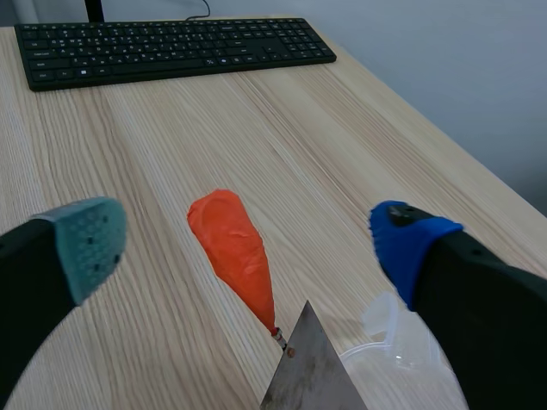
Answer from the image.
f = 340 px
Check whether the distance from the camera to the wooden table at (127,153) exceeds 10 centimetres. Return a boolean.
True
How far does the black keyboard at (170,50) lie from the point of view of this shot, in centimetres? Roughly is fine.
Maybe 42 centimetres.
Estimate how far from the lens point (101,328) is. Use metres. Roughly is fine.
0.23 metres or so.
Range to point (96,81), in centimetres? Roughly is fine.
Close to 37 centimetres.
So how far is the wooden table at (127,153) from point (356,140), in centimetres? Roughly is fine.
Around 26 centimetres, point to point.
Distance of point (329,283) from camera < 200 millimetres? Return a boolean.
False
